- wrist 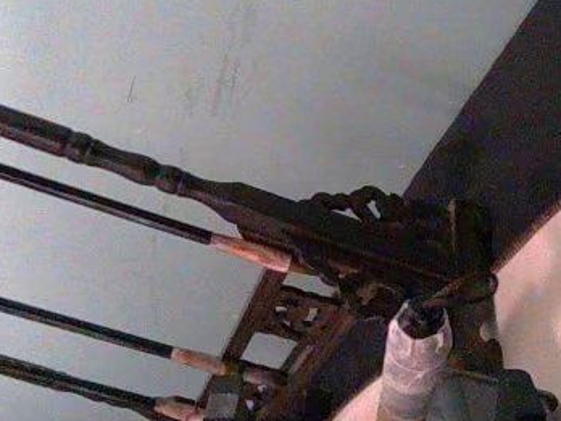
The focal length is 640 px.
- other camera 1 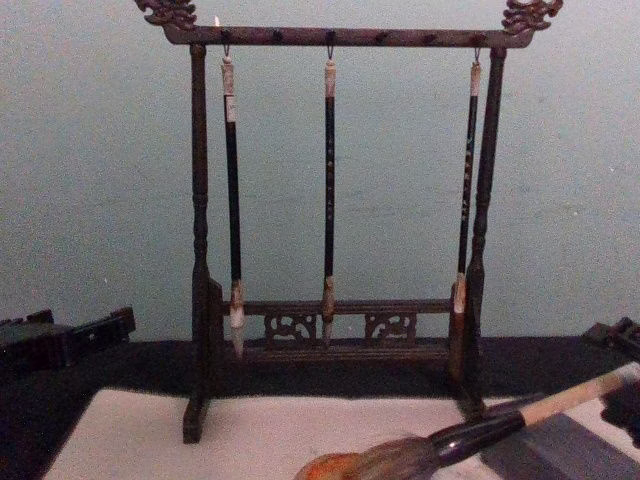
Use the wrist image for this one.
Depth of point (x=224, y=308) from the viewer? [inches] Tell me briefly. Point (x=224, y=308) lies at roughly 27.1 in from the camera.
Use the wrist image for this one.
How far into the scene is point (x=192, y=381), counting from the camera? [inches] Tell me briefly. The distance from the camera to point (x=192, y=381) is 33.1 in.
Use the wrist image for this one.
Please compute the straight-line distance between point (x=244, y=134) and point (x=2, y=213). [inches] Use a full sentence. The vector from point (x=244, y=134) to point (x=2, y=213) has a length of 10.6 in.
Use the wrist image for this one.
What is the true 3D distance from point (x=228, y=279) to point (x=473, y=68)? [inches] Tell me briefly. Between point (x=228, y=279) and point (x=473, y=68), the distance is 13.4 in.
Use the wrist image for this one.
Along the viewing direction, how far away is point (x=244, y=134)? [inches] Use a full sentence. The distance from the camera to point (x=244, y=134) comes out to 19.2 in.
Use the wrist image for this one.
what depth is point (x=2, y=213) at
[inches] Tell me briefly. Looking through the camera, point (x=2, y=213) is about 24.1 in away.
